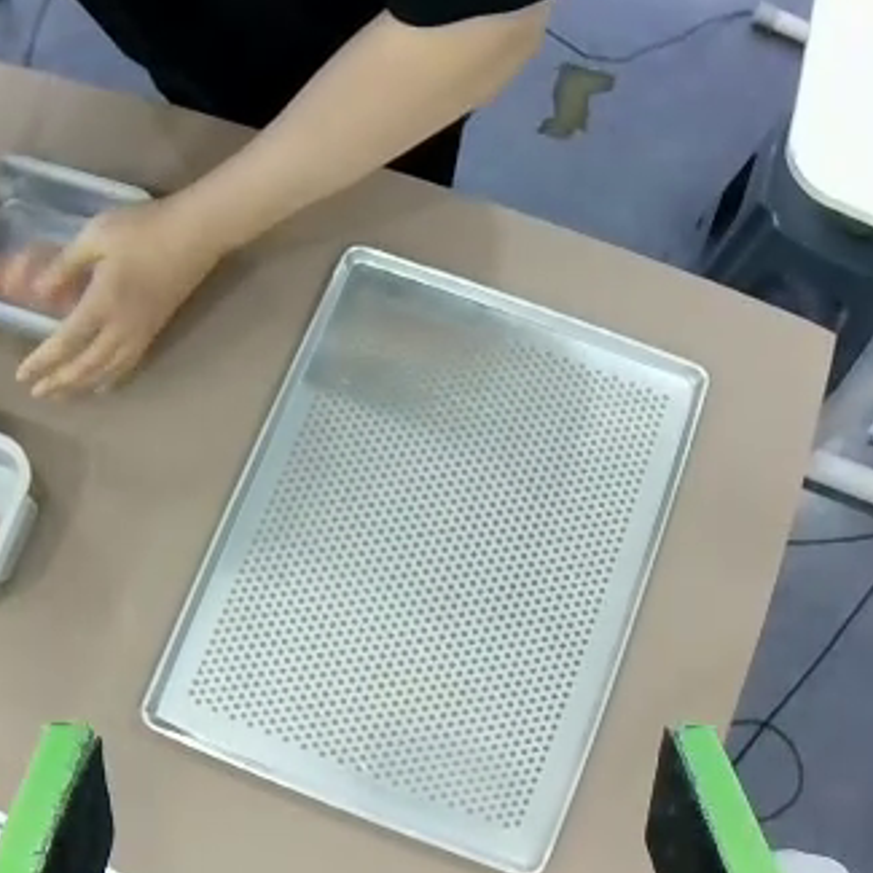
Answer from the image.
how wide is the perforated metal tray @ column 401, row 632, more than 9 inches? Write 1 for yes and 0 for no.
1

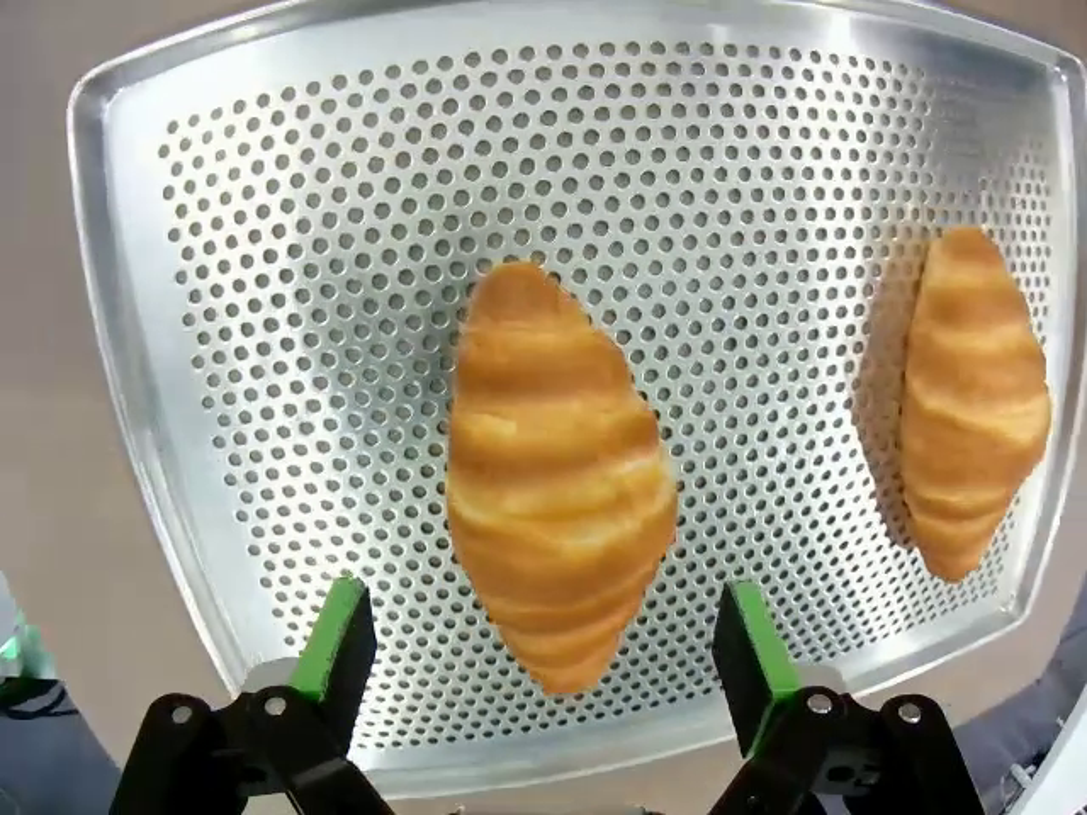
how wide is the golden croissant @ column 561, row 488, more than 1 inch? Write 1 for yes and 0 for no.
1

